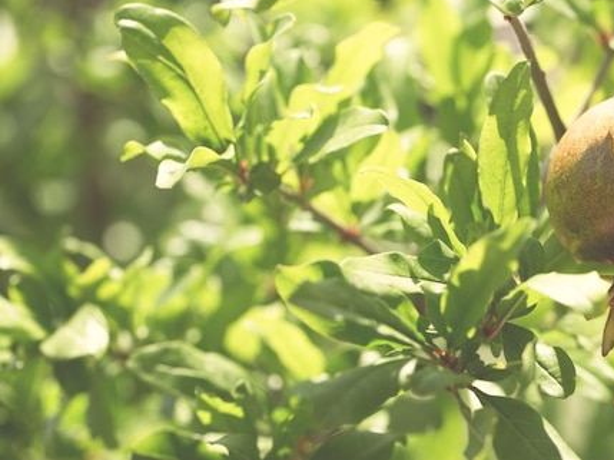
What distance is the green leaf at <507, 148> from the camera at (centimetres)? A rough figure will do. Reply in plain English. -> The distance from the camera to the green leaf at <507, 148> comes out to 65 centimeters.
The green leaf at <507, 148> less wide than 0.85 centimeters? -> no
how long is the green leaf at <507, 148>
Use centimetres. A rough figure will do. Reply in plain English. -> The actual length of the green leaf at <507, 148> is close to 6 centimeters.
